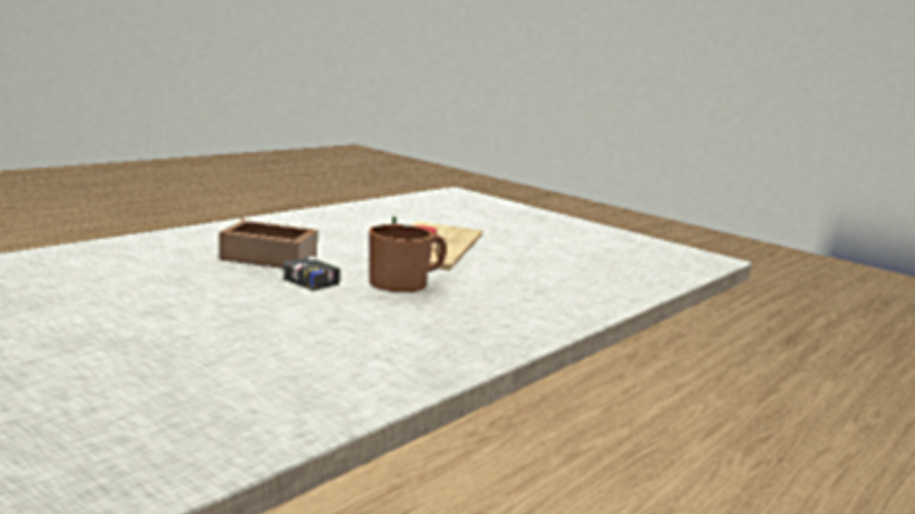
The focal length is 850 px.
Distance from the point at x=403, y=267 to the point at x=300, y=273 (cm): 12.2
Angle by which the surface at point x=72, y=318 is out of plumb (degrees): 90
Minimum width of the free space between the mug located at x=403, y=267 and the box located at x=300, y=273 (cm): 3.4
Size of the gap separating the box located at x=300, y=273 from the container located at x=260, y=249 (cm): 1.6
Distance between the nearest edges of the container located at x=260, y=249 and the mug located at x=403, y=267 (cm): 8.8
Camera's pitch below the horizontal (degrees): 16
